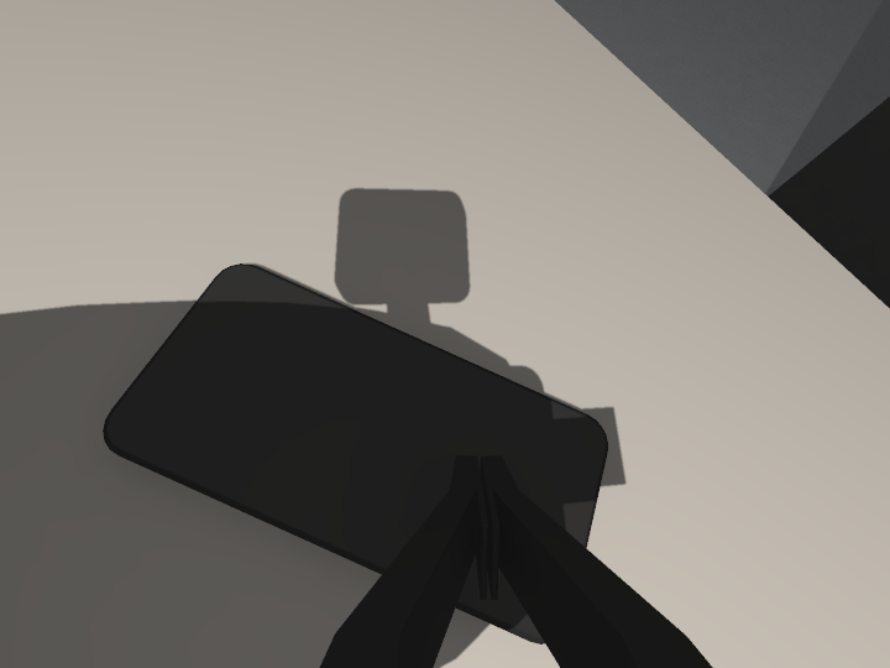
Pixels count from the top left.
Tell me the sideways distance I'd have to cover to line up with the phone.
A) left 4.4 centimeters
B) right 4.4 centimeters
A) left 4.4 centimeters
How far do you have to raise or lower the gripper, in its own frame, to point straight at the phone in cm?
up 1.1 centimeters
Looking at the image, is pixel column 414, row 448 situated on the gripper's left or right?
A) left
B) right
A) left
is pixel column 753, row 239 more right than the gripper fingers
A) No
B) Yes
B) Yes
How far from the camera would you say the phone is?
A) 8.4 centimeters
B) 15.0 centimeters
B) 15.0 centimeters
In the end effector's frame, what displacement reaches pixel column 304, row 541?
A) left 5.5 centimeters; down 2.2 centimeters; forward 0.6 centimeters
B) right 5.5 centimeters; down 2.2 centimeters; forward 0.6 centimeters
C) left 5.5 centimeters; up 2.2 centimeters; forward 0.6 centimeters
D) right 5.5 centimeters; up 2.2 centimeters; forward 0.6 centimeters
A) left 5.5 centimeters; down 2.2 centimeters; forward 0.6 centimeters
